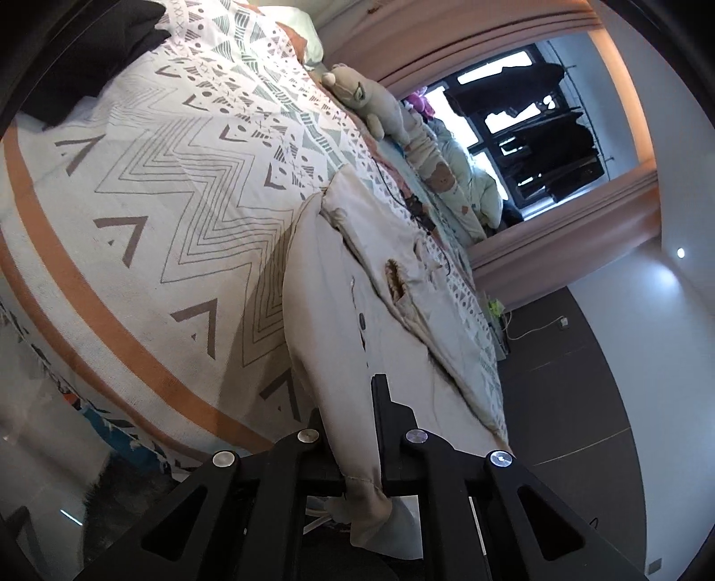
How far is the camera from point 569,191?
65.47 inches

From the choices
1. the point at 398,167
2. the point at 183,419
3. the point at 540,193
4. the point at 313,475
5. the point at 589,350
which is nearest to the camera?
the point at 313,475

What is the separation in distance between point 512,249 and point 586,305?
86.6 cm

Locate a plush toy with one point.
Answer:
(370, 98)

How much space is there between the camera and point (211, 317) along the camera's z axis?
0.562ft

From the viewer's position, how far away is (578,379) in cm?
143.1

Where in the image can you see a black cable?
(411,206)

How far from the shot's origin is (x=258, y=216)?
0.247 metres

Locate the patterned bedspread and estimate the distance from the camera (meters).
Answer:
(147, 187), 0.143 meters

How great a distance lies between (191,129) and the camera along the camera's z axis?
0.194 metres

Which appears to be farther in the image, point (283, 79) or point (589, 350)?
point (589, 350)

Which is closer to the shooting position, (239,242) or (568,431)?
(239,242)

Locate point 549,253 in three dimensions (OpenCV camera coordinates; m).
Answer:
(1.467, -0.439, 1.716)

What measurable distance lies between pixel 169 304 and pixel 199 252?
53 mm

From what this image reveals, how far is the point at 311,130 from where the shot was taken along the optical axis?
50.9 centimetres

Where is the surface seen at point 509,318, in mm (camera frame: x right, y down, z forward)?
(1341, 73, 2195)

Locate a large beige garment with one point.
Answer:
[340, 286]

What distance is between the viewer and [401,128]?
1.236 m

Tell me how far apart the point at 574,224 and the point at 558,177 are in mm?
468

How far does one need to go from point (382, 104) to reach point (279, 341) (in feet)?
4.315

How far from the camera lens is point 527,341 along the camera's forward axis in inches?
76.21
